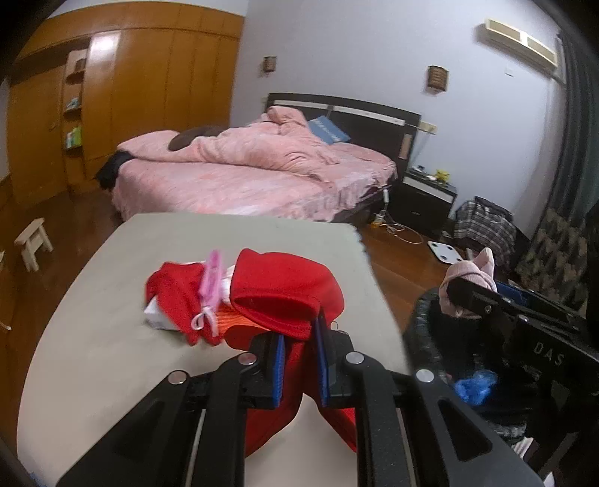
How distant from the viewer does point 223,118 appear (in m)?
2.983

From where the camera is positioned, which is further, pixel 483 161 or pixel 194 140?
pixel 483 161

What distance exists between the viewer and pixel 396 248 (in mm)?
1533

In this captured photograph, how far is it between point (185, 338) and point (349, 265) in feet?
1.014

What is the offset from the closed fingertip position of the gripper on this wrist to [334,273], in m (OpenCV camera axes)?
(0.062, -0.003, 0.272)

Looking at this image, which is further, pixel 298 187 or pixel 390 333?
pixel 298 187

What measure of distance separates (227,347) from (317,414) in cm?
13.3

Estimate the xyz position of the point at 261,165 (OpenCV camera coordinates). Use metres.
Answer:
(-0.187, -0.444, 1.058)

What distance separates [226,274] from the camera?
0.892 ft

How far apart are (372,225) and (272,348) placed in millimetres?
1811

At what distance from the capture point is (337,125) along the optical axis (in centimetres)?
213.9

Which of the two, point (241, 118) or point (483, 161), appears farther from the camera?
point (241, 118)

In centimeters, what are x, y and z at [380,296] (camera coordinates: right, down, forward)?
(13.7, 6.9, 37.0)

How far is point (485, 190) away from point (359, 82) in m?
1.656

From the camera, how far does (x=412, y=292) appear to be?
3.829ft

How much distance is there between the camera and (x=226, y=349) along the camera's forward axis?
0.251 m

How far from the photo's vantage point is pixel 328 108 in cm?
213.0

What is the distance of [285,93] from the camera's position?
2350mm

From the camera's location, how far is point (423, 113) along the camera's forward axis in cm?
163.7

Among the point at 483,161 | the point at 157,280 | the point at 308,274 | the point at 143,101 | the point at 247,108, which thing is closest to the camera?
the point at 308,274

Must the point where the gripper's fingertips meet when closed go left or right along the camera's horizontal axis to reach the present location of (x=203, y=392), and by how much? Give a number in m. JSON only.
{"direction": "left", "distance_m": 0.031}

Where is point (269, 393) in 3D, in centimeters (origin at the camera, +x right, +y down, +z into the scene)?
(-0.9, 4.3, 6.2)

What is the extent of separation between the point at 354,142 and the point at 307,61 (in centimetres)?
125.2

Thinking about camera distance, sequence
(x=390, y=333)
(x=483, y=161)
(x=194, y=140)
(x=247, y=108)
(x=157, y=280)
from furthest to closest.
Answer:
(x=247, y=108) → (x=483, y=161) → (x=194, y=140) → (x=390, y=333) → (x=157, y=280)

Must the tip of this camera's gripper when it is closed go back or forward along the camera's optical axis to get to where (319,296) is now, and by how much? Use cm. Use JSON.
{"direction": "back", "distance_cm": 2.4}

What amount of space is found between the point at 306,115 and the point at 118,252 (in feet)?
8.410

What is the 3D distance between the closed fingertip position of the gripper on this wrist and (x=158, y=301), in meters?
0.181
